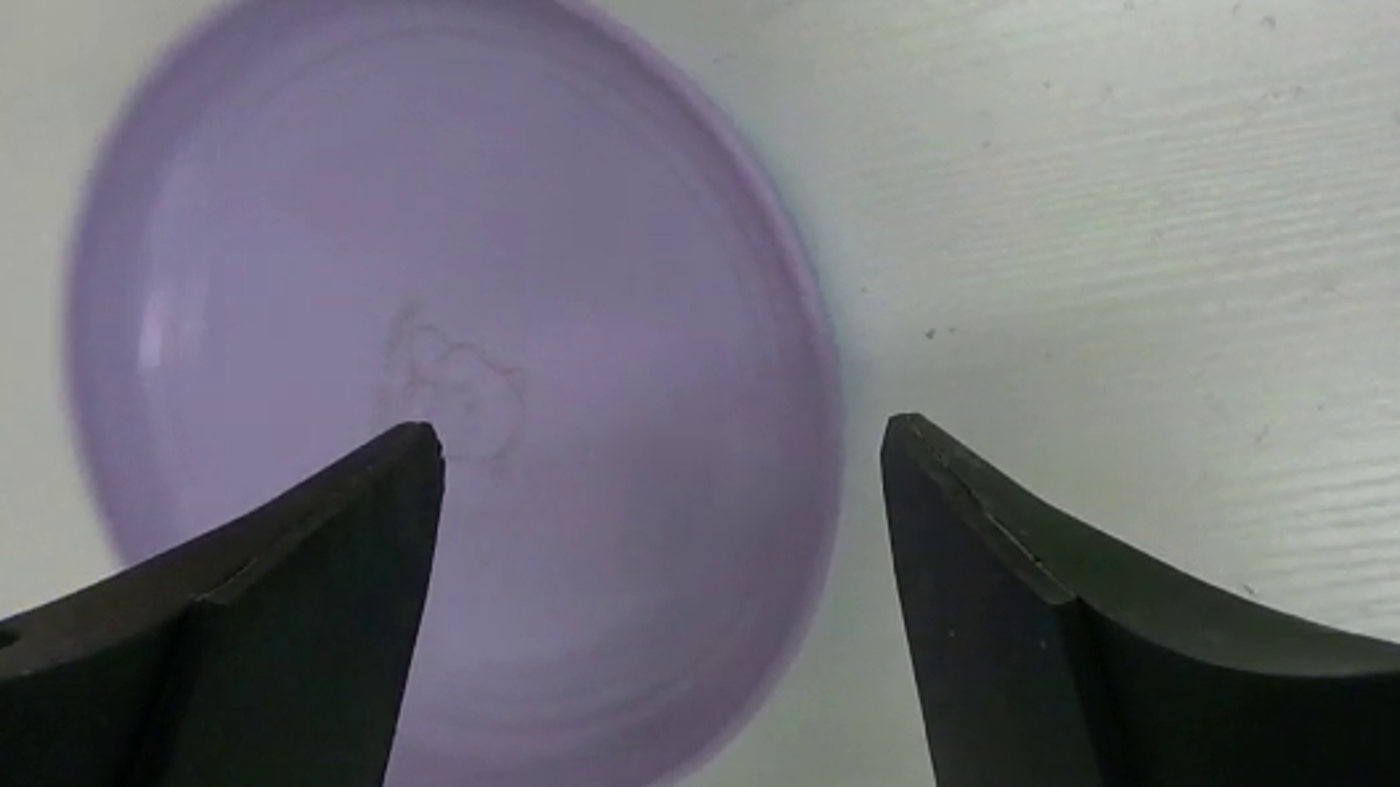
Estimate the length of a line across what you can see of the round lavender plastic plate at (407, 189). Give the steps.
Actual size ≈ 20.0 cm
Opposite edges: (150, 81), (781, 667)
Apparent size = √((781 - 150)² + (667 - 81)²) = 861 px
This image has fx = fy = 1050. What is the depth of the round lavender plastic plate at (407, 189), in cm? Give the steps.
Distance from the camera = focal length × actual size / apparent size = 1050 × 20.0 / 861 = 24.4 cm
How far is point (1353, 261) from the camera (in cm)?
20.5
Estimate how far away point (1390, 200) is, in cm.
20.2
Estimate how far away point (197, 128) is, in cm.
25.5
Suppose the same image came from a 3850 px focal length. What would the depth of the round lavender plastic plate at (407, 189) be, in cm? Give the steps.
Distance from the camera = focal length × actual size / apparent size = 3850 × 20.0 / 861 = 89.4 cm
